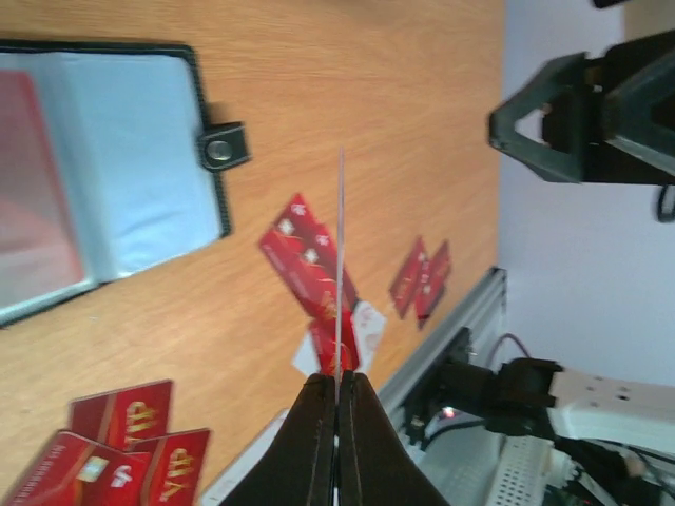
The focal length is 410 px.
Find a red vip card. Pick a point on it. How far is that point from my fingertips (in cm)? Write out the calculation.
Where the fingertips would meet: at (336, 396), depth ≈ 9.5 cm
Red vip card: at (116, 419), depth ≈ 20.7 cm
Ahead = object depth - fingertip depth = 20.7 - 9.5 = 11.2 cm
Right of the fingertips ≈ -11.1 cm
Down from the fingertips ≈ 5.2 cm
Total distance = √(ahead² + right² + down²) = √(11.2² + (-11.1)² + 5.2²) = 16.6 cm
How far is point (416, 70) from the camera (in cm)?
41.4
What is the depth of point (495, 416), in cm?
47.6
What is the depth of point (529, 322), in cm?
79.3
